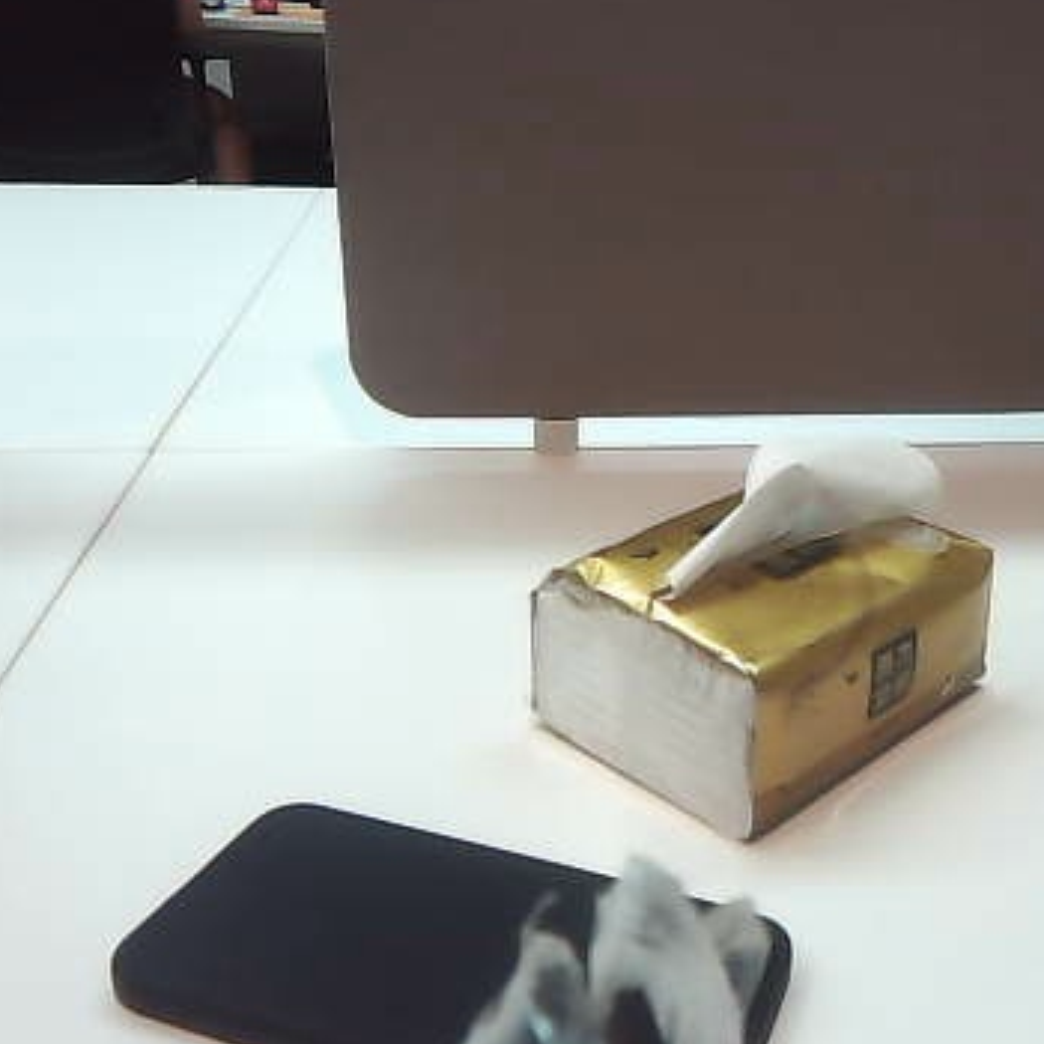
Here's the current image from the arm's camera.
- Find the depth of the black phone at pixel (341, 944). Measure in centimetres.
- The depth is 35 centimetres.
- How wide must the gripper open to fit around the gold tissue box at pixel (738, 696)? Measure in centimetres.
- Something like 9 centimetres.
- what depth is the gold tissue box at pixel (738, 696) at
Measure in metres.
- The gold tissue box at pixel (738, 696) sits about 0.39 metres away.
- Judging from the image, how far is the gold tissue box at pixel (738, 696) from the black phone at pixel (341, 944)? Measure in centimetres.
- About 13 centimetres, straight-line.
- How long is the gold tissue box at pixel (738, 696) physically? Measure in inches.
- 6 inches.
